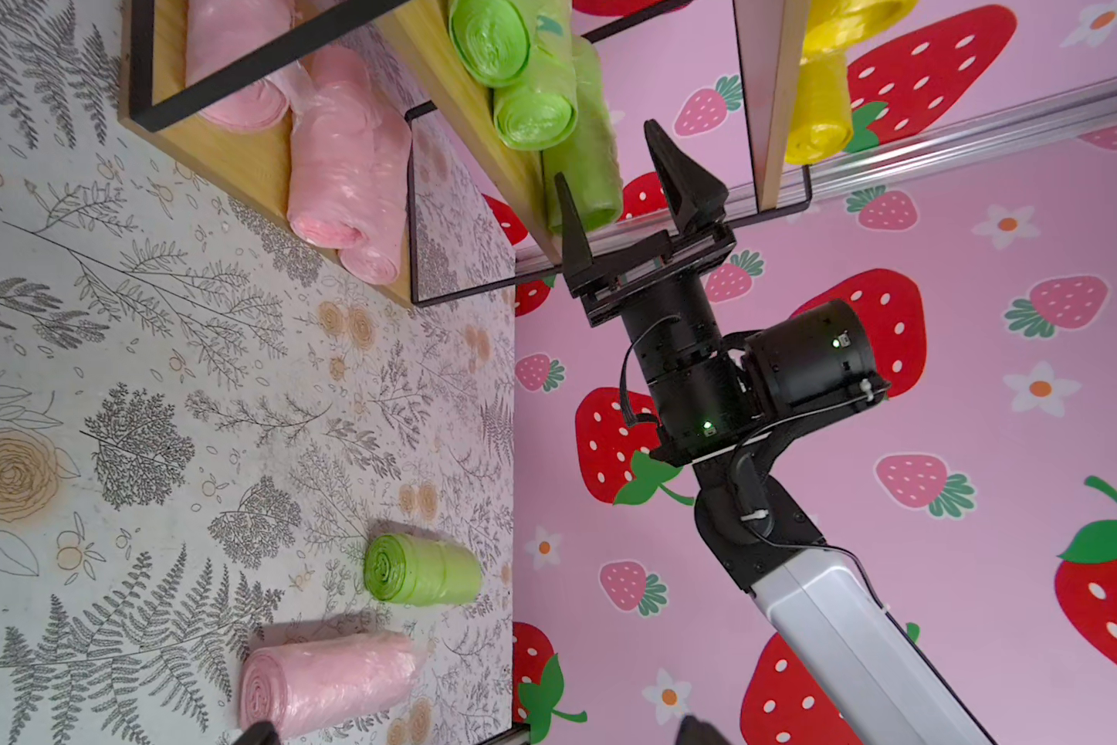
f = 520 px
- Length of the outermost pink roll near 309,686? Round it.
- 5 inches
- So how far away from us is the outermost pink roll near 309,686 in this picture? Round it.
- 13 inches
